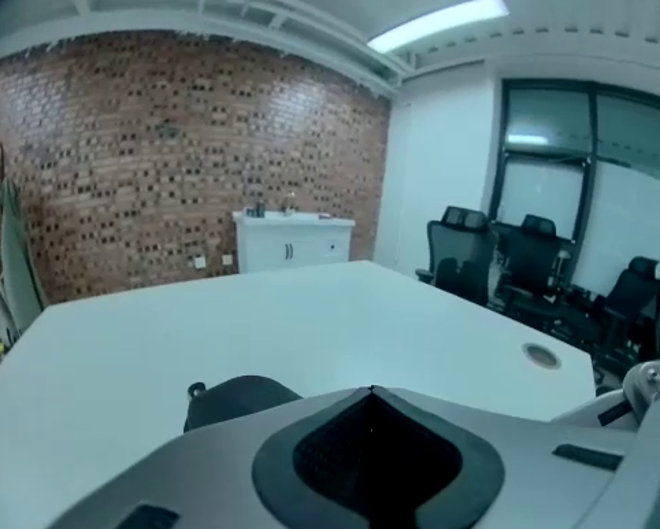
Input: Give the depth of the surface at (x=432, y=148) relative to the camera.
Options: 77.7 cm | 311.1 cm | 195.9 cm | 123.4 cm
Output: 195.9 cm
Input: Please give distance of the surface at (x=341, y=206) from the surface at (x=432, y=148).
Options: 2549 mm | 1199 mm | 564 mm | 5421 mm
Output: 1199 mm
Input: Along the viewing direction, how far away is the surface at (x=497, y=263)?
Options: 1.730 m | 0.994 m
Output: 1.730 m
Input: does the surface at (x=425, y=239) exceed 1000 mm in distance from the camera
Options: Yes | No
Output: Yes
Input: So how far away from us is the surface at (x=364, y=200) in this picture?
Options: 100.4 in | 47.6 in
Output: 100.4 in
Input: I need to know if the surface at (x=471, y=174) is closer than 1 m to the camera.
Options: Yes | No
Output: No
